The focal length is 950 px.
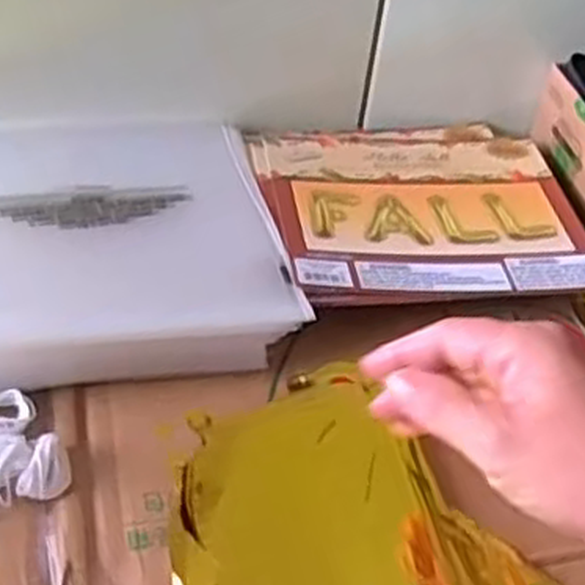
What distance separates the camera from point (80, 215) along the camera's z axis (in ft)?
1.867

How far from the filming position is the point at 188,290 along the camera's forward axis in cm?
52.1

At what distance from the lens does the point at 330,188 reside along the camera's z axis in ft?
2.022

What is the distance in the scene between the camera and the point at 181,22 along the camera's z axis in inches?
30.20

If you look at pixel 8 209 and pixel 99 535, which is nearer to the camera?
pixel 99 535

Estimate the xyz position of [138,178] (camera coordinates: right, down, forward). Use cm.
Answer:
(-9.8, -7.3, 60.3)

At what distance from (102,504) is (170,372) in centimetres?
8.8

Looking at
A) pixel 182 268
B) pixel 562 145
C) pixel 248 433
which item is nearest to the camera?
pixel 248 433

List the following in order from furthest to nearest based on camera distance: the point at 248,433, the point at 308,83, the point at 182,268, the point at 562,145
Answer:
the point at 308,83, the point at 562,145, the point at 182,268, the point at 248,433

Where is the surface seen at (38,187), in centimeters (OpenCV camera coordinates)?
(-15.8, -6.5, 58.5)

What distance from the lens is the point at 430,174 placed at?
0.650m

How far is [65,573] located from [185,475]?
0.234 feet

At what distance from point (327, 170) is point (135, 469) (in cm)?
26.2

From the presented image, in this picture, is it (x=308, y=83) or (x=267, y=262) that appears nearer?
(x=267, y=262)

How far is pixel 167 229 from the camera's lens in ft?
1.854

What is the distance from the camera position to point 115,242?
0.550 meters

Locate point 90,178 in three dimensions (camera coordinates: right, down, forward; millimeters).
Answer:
(-128, -72, 596)

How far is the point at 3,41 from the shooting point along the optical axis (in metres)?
0.731

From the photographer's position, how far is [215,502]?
44.6cm

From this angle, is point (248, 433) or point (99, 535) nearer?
point (99, 535)

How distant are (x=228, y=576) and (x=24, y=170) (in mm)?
303

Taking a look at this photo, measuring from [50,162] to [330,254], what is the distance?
19.1 centimetres

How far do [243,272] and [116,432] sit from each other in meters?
0.117
